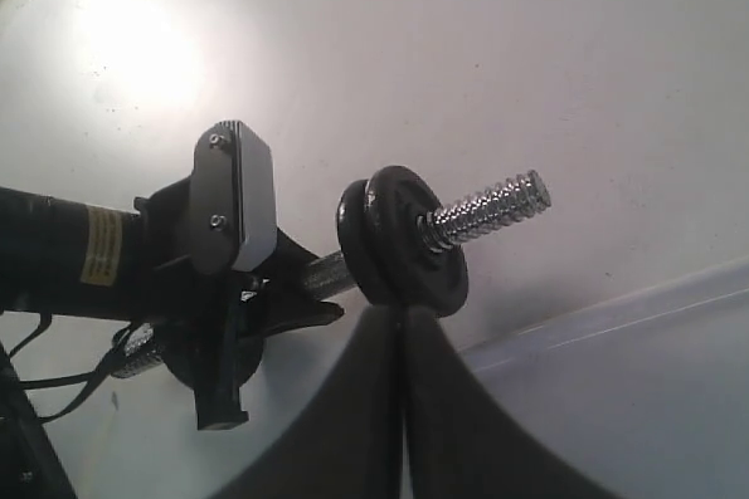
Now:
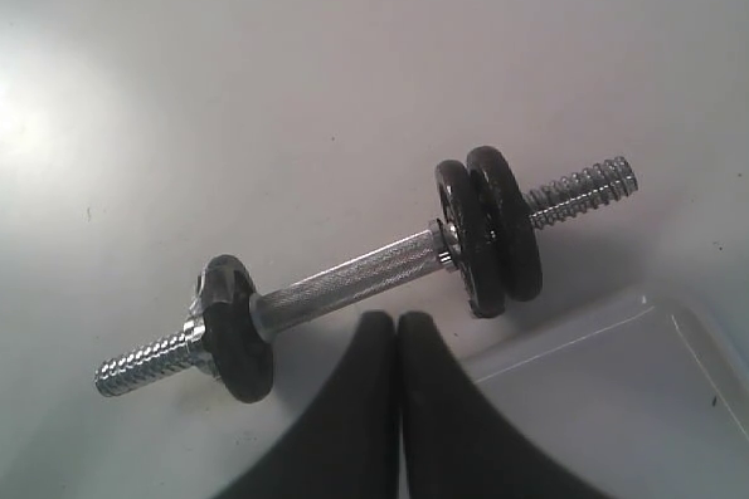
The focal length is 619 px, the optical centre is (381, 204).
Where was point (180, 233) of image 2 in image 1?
[317, 170]
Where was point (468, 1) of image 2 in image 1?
out of view
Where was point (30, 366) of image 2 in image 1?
hidden
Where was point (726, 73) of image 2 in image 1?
out of view
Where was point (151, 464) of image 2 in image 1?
[291, 384]
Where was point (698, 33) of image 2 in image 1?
out of view
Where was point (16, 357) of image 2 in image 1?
hidden
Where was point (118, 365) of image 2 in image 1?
hidden
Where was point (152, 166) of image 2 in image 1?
[291, 104]
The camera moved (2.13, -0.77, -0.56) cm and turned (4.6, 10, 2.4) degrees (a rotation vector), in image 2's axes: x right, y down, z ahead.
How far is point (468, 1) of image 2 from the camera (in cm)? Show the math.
In image 1: out of view, so can't triangulate
Depth by eye ≈ 54.9 cm
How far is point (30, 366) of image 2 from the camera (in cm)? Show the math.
In image 1: hidden, so can't triangulate
Depth by eye ≈ 50.1 cm
